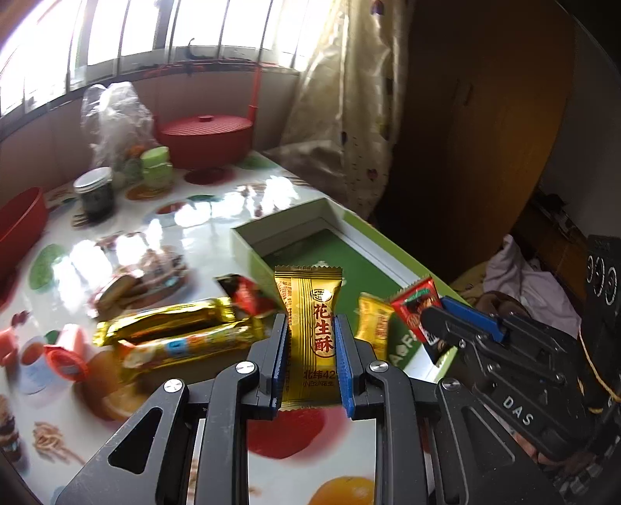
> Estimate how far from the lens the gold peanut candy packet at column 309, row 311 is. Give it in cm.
approximately 11 centimetres
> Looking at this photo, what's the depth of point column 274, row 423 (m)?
approximately 0.15 metres
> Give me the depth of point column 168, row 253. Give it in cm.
approximately 24 centimetres
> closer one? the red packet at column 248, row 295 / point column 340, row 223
the red packet at column 248, row 295
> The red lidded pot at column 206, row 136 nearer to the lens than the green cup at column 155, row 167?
no
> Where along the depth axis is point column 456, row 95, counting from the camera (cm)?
approximately 59 centimetres
